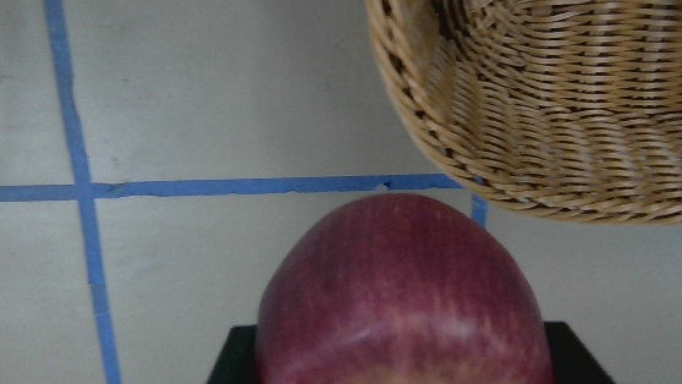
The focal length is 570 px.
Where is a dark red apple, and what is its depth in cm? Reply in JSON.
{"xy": [399, 325], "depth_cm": 11.5}
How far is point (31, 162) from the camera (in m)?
0.327
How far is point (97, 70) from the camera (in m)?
0.312
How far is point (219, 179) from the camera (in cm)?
33.6
